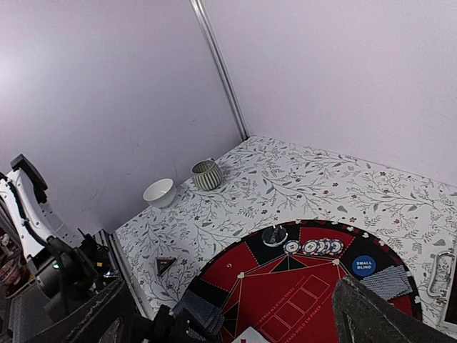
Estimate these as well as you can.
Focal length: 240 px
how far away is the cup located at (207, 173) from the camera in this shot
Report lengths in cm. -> 77.3 centimeters
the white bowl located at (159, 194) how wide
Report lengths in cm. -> 11.6 centimeters
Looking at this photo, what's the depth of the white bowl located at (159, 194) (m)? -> 0.842 meters
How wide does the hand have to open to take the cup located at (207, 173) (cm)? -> 9.9 centimeters
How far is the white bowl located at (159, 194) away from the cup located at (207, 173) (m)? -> 0.207 meters
